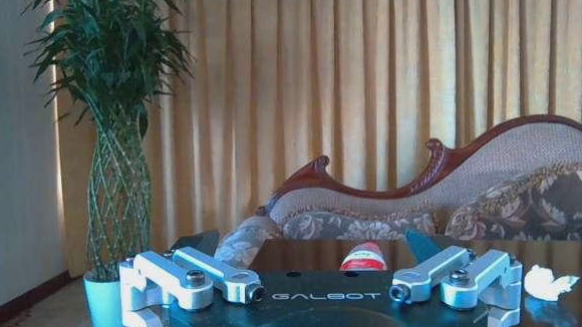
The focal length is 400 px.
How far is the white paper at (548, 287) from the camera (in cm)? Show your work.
True size ~ 3.8 cm
Edges: (545, 300), (553, 274)
Size in the image = sqrt((553 - 545)**2 + (300 - 274)**2) = 27 px
Distance = focal length * true size / size in the image = 400 * 3.8 / 27 = 56.3 cm
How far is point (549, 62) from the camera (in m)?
2.451
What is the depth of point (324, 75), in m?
2.547
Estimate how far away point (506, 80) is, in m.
2.479
